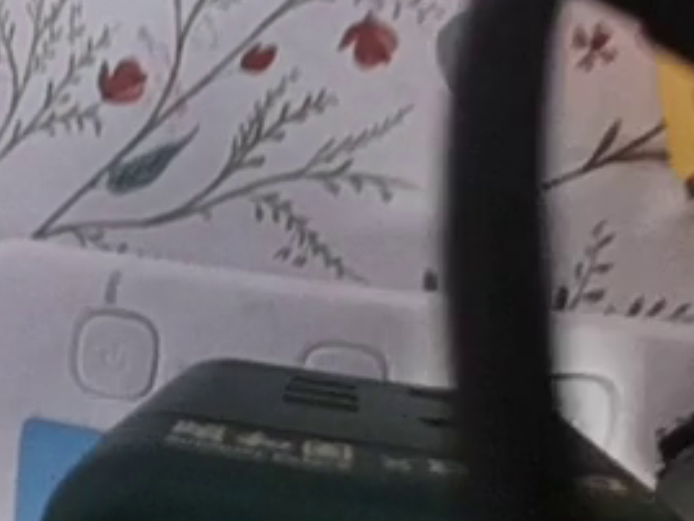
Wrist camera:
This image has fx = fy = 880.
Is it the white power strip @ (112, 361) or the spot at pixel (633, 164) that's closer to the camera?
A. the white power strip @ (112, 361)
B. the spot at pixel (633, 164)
A. the white power strip @ (112, 361)
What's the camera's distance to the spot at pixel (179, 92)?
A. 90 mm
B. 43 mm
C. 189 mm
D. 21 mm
C. 189 mm
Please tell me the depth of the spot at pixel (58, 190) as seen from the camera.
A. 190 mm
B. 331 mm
A. 190 mm
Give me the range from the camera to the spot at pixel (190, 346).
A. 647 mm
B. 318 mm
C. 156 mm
C. 156 mm
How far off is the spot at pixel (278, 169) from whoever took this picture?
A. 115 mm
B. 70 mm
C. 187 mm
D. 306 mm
C. 187 mm
